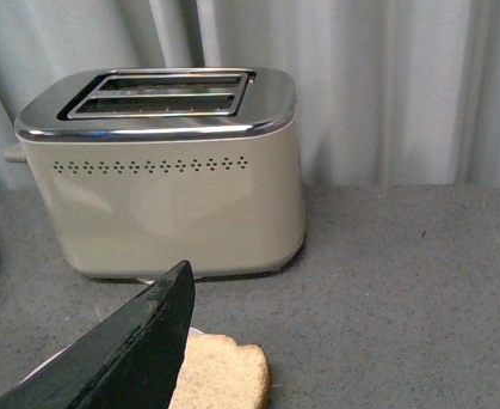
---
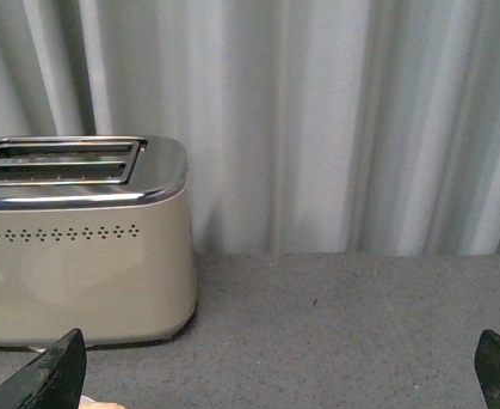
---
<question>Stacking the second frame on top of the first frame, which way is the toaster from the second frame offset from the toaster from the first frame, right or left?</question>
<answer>left</answer>
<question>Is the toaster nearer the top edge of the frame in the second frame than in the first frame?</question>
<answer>no</answer>
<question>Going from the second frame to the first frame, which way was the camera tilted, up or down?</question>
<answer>down</answer>
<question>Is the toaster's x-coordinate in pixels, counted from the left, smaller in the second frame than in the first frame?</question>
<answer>yes</answer>
